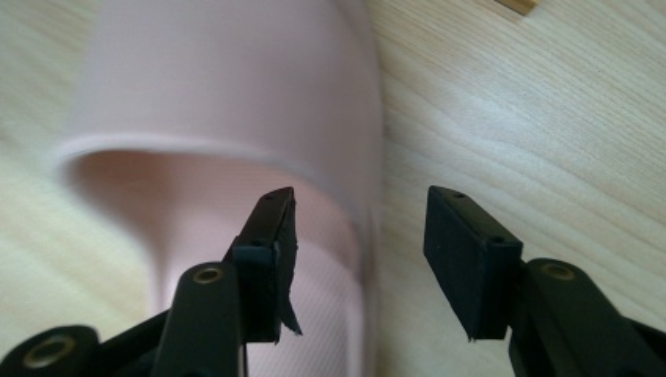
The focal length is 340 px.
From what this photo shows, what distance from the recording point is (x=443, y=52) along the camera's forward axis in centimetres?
16.3

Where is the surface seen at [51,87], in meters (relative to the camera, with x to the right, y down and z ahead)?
(-0.140, -0.050, 0.168)

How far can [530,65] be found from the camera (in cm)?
16.1

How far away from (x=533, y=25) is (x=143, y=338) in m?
0.20

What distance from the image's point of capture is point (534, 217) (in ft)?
0.51

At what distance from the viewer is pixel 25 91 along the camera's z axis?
168 millimetres

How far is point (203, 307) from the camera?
2.38 inches

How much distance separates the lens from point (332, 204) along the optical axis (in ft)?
0.51

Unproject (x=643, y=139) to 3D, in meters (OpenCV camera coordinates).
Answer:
(0.144, -0.023, 0.157)

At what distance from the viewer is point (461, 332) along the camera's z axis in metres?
0.15

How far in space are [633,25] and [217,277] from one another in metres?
0.21

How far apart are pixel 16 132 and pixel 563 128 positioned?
0.26 m

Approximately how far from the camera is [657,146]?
0.16m

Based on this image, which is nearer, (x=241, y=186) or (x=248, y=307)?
(x=248, y=307)

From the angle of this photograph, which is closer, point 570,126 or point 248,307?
point 248,307

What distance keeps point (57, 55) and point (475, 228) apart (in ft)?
0.68

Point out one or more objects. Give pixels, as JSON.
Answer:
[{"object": "slipper", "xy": [236, 95]}]
